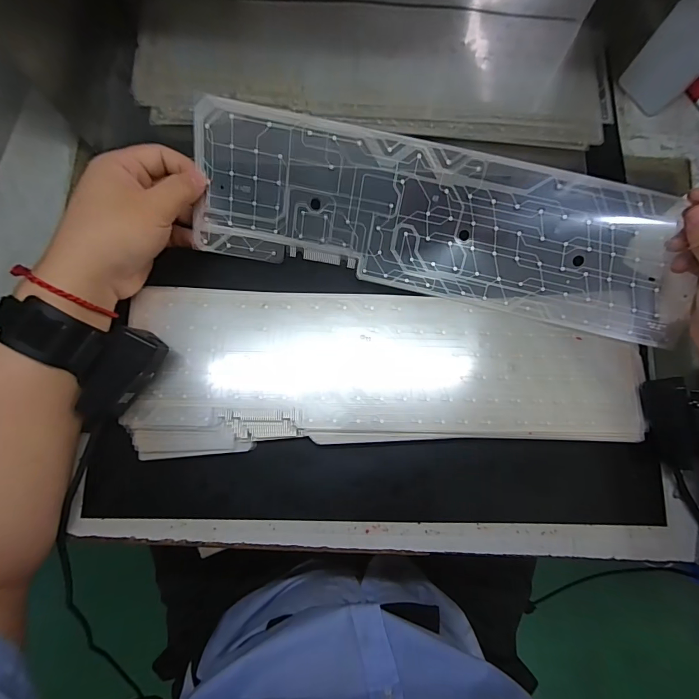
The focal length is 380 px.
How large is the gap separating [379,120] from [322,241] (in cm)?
13.8

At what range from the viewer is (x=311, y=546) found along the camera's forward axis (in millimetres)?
298

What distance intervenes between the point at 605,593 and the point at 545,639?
0.16 m

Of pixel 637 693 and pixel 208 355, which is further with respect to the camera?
pixel 637 693

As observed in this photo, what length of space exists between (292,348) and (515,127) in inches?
11.72

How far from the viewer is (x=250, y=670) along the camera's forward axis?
12.50 inches

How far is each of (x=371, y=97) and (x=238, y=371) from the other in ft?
0.93

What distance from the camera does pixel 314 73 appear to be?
0.38 metres

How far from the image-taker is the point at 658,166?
38.4 cm

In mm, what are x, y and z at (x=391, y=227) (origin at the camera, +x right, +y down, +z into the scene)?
(36, -100, 321)

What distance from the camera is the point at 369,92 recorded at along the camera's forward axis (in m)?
0.37

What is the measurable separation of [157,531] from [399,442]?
0.20 meters

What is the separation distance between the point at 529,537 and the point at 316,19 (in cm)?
52.8

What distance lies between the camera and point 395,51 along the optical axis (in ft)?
1.27

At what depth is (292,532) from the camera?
0.30 metres

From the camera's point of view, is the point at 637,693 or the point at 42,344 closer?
the point at 42,344

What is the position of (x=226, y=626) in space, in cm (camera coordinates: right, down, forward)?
(-14.5, 33.0, 43.8)

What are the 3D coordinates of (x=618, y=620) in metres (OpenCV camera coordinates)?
(0.447, 0.450, 0.579)

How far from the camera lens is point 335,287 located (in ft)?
1.13

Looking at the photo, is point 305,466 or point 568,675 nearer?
point 305,466

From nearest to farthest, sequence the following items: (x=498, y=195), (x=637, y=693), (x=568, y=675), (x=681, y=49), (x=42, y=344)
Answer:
(x=42, y=344)
(x=498, y=195)
(x=681, y=49)
(x=637, y=693)
(x=568, y=675)

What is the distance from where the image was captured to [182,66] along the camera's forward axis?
387 mm

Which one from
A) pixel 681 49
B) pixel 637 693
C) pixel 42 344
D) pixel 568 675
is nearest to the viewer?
pixel 42 344
